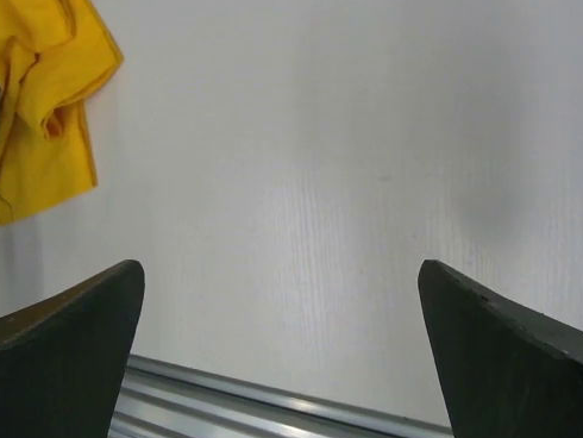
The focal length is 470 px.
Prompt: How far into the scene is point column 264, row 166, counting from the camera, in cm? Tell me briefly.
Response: 38.1 centimetres or so.

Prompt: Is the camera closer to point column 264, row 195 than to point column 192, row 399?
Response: Yes

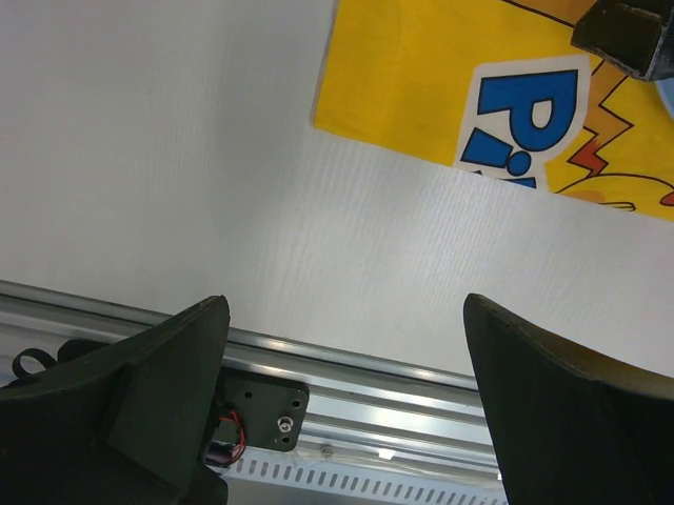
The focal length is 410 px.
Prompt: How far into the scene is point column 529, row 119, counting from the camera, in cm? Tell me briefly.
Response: 27.5 centimetres or so.

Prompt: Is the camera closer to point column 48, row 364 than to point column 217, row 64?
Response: No

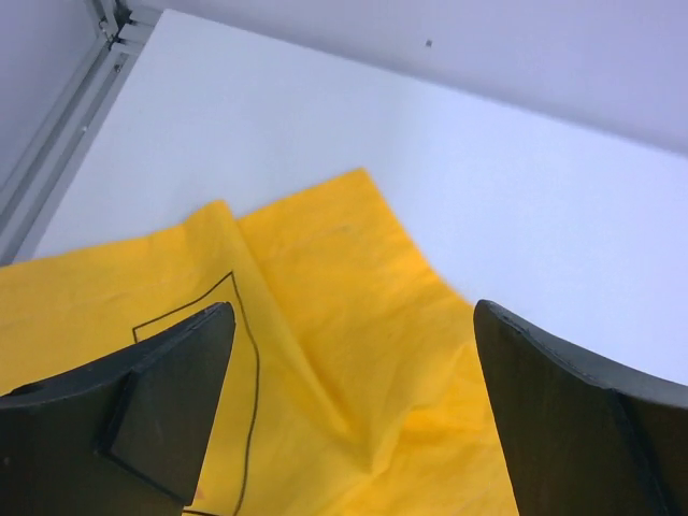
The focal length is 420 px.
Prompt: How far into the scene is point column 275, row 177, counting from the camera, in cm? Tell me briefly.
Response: 37.6 centimetres or so.

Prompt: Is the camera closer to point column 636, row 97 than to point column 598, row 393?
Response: No

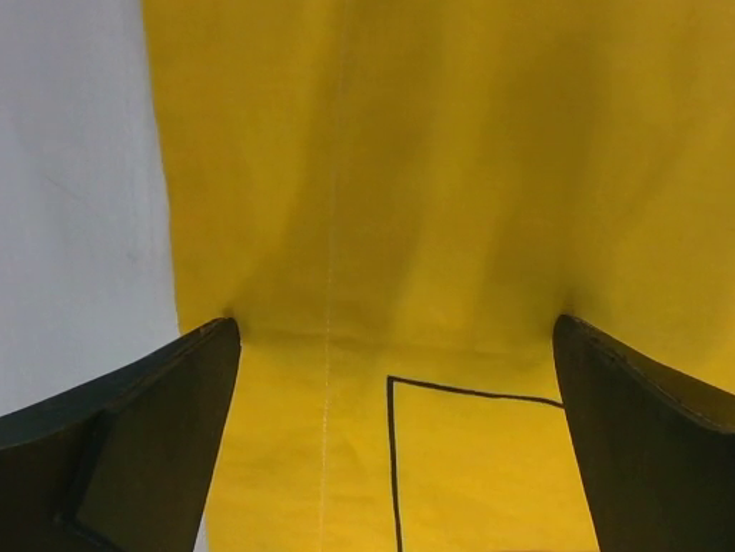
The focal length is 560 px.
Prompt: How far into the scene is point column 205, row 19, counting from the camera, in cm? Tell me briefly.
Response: 11.5 centimetres or so.

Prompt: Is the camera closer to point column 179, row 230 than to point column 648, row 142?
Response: No

